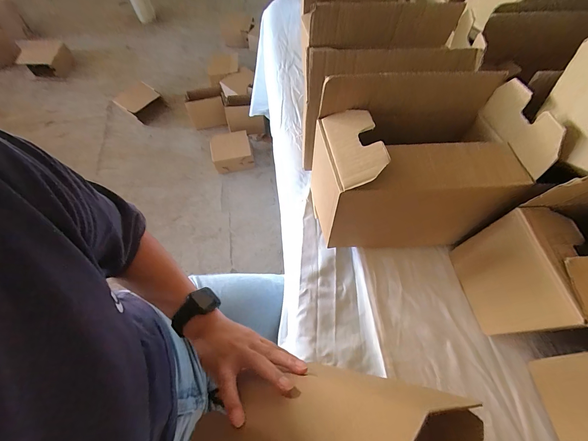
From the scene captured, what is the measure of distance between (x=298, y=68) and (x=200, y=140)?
0.831m

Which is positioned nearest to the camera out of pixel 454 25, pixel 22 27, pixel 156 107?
pixel 454 25

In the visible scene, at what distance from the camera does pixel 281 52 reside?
0.704 meters

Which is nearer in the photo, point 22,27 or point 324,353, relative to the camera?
point 324,353

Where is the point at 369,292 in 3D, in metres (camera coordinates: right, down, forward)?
(0.120, 0.115, 0.437)

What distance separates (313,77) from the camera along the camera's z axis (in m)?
0.410

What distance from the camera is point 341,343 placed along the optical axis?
0.404 m

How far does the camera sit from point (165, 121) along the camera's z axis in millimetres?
1434

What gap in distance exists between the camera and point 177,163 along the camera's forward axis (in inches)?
52.97

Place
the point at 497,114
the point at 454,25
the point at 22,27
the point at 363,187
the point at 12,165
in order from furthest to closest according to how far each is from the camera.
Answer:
1. the point at 22,27
2. the point at 454,25
3. the point at 497,114
4. the point at 363,187
5. the point at 12,165

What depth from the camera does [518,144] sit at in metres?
0.338

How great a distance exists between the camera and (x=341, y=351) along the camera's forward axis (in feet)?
1.309

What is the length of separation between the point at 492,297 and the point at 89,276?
0.474 metres

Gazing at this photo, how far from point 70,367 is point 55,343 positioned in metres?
0.024

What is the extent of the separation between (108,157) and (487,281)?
5.189 feet

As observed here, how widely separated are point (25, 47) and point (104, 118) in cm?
65.1

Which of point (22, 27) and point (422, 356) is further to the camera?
point (22, 27)

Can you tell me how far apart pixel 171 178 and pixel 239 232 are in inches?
17.61

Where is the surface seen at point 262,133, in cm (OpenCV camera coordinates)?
(-16.4, -45.0, 141.8)

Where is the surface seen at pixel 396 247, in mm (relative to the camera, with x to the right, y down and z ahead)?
(173, 46, 465)

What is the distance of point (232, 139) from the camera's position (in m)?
1.298

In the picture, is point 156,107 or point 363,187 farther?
point 156,107

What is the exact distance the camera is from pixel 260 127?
139.4 cm
